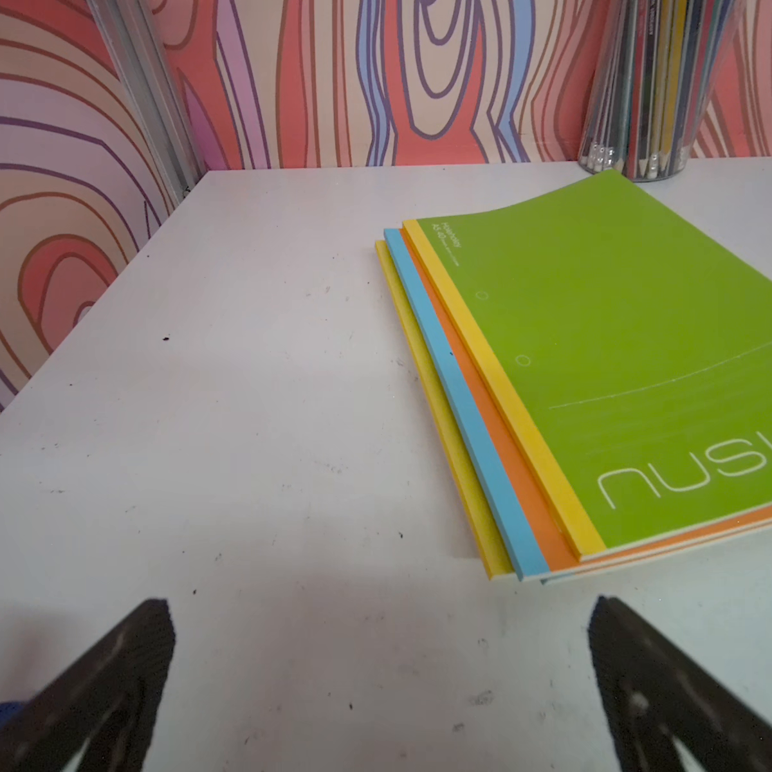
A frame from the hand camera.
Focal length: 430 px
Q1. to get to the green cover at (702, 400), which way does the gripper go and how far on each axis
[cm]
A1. You'd move 13.4 cm to the right, 0.1 cm up and 9.2 cm forward.

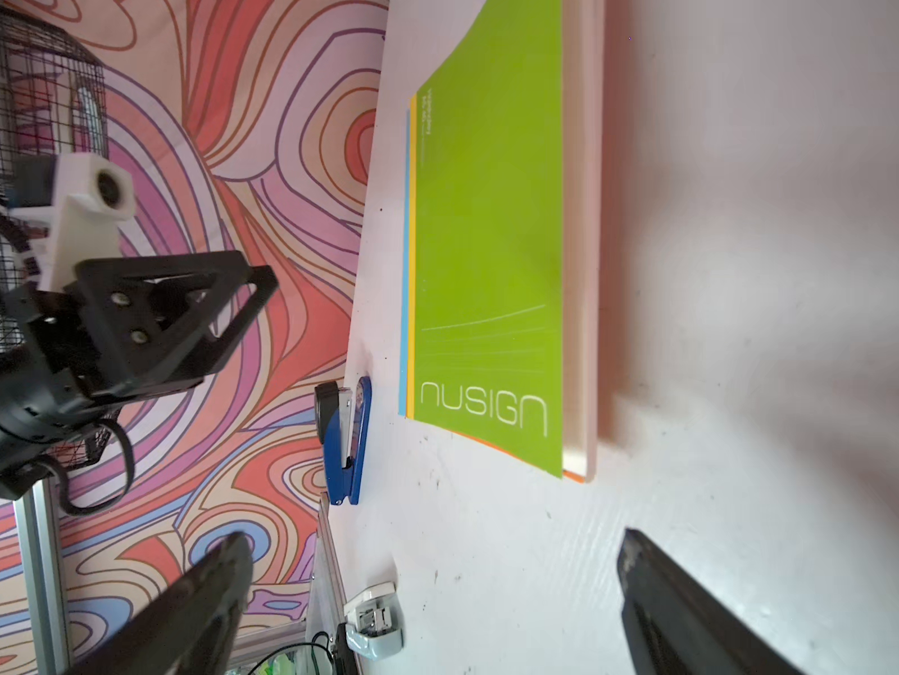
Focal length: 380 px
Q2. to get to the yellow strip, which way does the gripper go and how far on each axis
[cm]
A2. You'd move 2.3 cm to the left, 0.0 cm up and 19.9 cm forward.

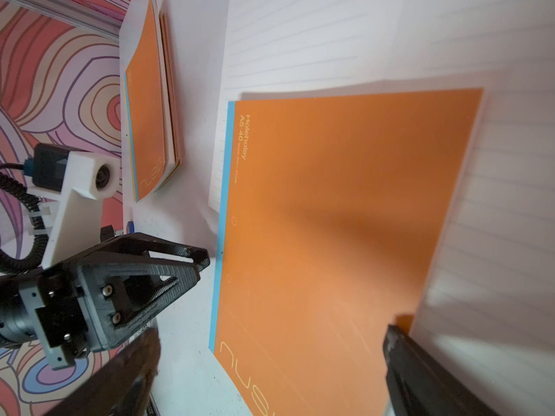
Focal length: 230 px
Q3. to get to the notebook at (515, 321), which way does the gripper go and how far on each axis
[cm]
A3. You'd move 7.6 cm to the right, 2.5 cm up and 1.1 cm back.

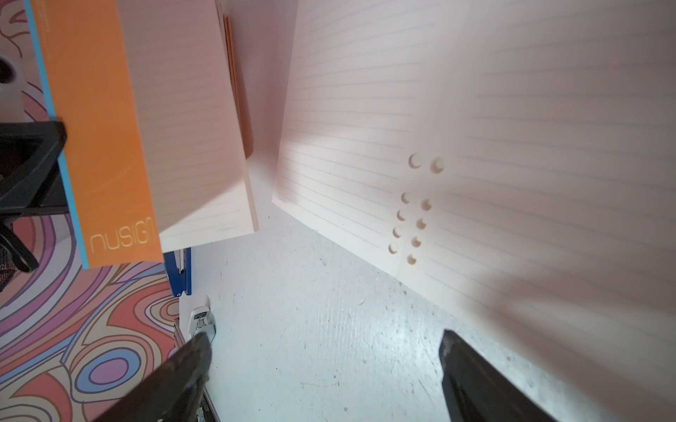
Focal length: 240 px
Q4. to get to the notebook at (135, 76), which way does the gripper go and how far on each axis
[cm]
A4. You'd move 14.1 cm to the left, 9.3 cm up and 12.8 cm forward.

